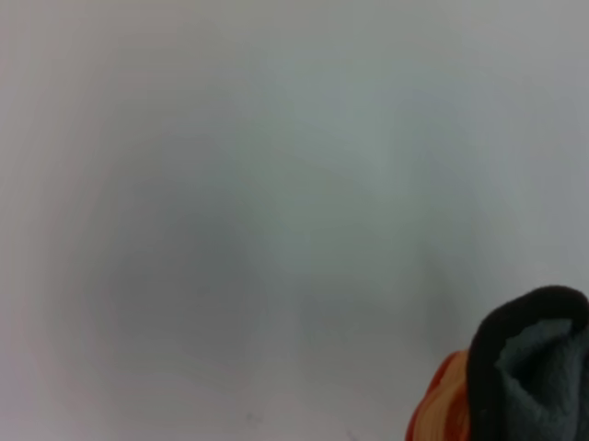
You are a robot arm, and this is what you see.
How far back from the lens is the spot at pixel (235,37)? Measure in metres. 0.274
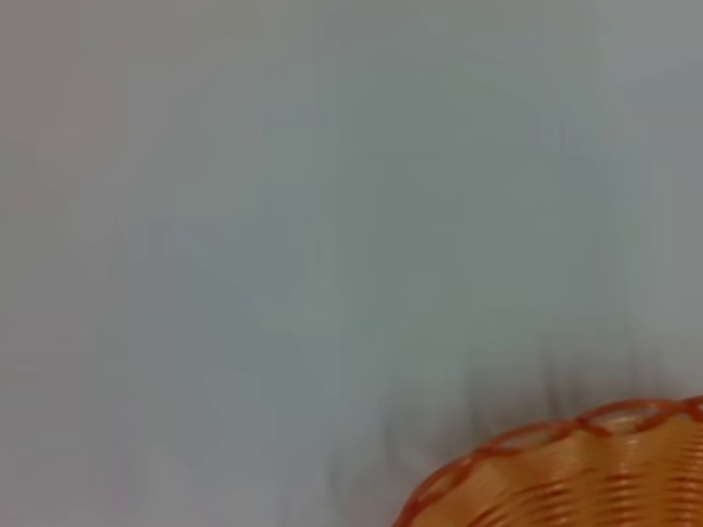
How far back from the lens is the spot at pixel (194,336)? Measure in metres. 0.299
